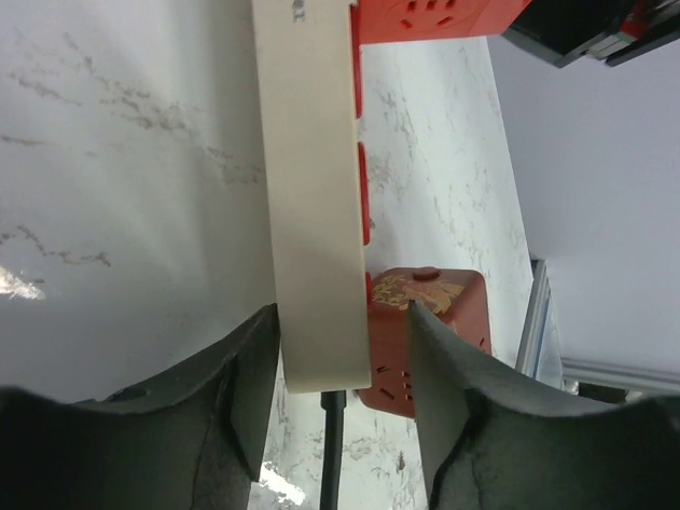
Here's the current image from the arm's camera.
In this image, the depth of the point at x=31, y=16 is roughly 10 centimetres.
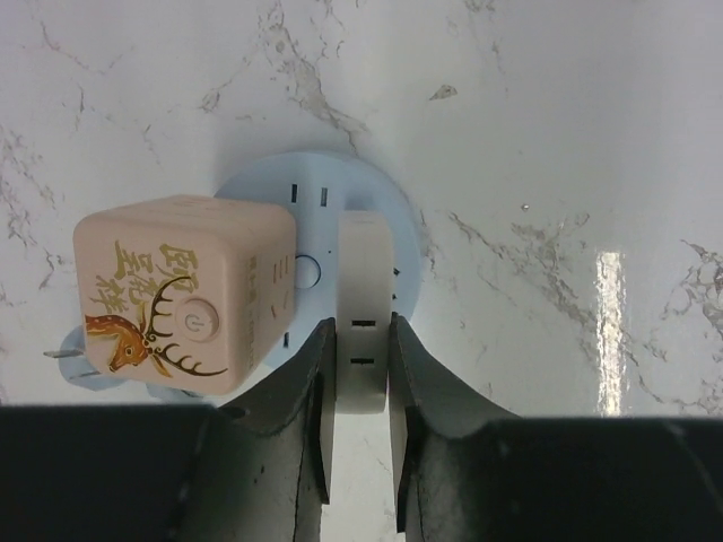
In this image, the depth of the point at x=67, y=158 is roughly 23 centimetres.
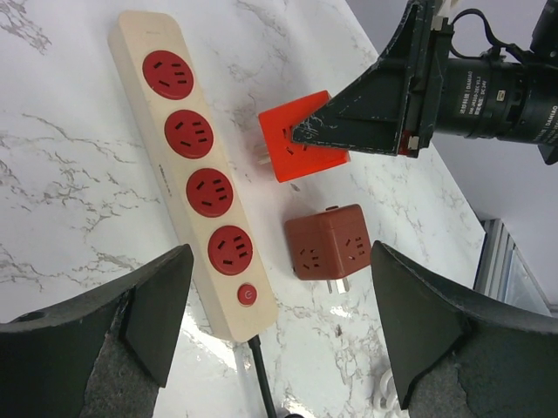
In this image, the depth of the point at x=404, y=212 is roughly 46 centimetres.
